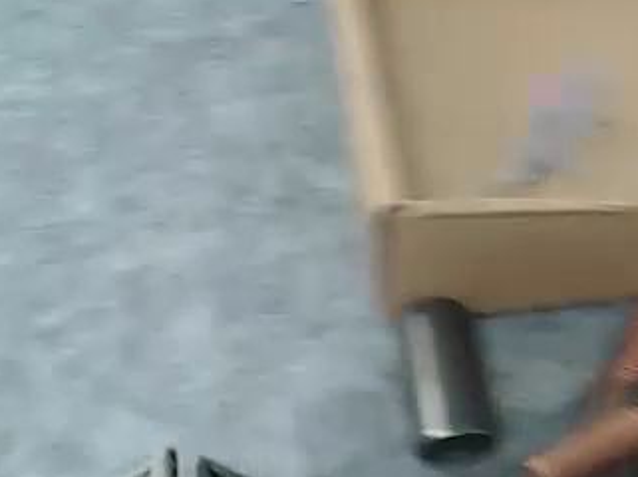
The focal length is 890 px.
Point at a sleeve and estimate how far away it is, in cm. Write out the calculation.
Pixel: (444, 376)
Edge pixels: (436, 298), (461, 457)
Size in pixels = √((461 − 436)² + (457 − 298)²) = 161 px
Real size ≈ 3.4 cm
Distance from the camera = focal length × real size / size in pixels = 890 × 3.4 / 161 = 18.8 cm
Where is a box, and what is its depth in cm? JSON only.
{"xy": [593, 239], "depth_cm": 19.2}
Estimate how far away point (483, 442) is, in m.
0.187
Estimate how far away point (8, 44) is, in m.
0.272
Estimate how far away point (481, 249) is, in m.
0.192
